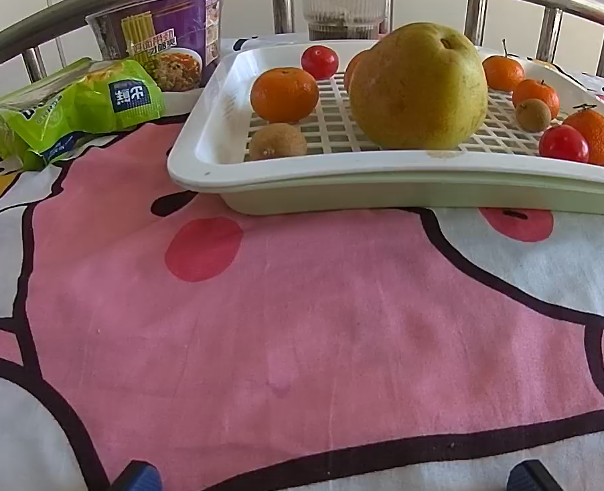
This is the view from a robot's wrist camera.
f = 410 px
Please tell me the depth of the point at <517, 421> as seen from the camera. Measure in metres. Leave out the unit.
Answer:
0.108
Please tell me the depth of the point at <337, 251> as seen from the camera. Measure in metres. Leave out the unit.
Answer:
0.172
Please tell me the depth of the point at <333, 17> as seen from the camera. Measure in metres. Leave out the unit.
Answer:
0.359
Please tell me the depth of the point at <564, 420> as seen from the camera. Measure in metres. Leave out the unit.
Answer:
0.106
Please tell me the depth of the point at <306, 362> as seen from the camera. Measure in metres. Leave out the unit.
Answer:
0.131
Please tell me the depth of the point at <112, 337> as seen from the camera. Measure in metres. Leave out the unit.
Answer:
0.144
